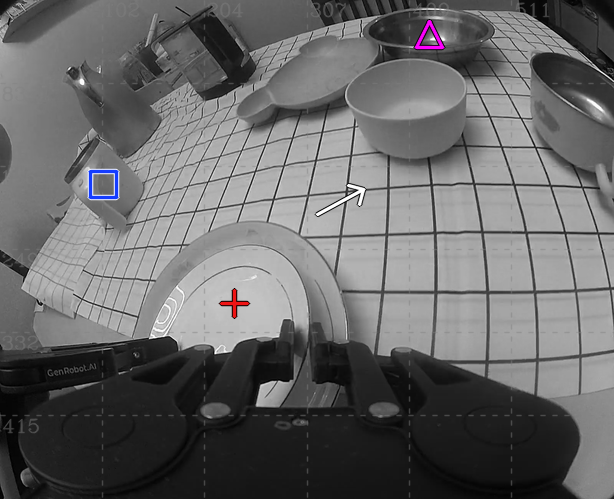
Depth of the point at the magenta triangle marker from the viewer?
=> 31.2 centimetres.
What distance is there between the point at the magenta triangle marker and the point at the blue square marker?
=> 57.1 centimetres.
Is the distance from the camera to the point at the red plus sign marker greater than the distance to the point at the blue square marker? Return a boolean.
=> False
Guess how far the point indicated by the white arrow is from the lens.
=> 25.0 centimetres.
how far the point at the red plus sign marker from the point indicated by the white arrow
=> 15.0 centimetres.
